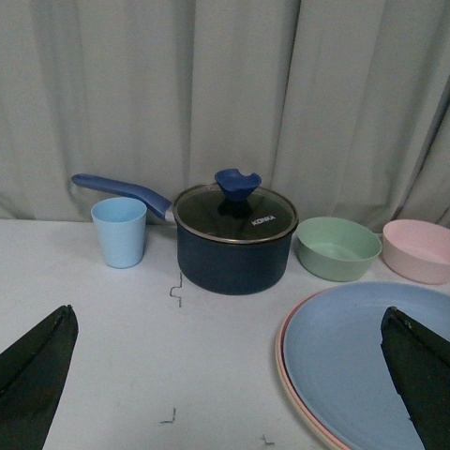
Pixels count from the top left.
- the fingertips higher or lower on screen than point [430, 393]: higher
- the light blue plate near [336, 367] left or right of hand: right
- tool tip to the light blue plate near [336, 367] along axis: 18.6 centimeters
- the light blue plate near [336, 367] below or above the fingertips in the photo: below
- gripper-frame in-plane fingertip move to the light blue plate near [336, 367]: 14.6 centimeters to the right / 24.8 centimeters down
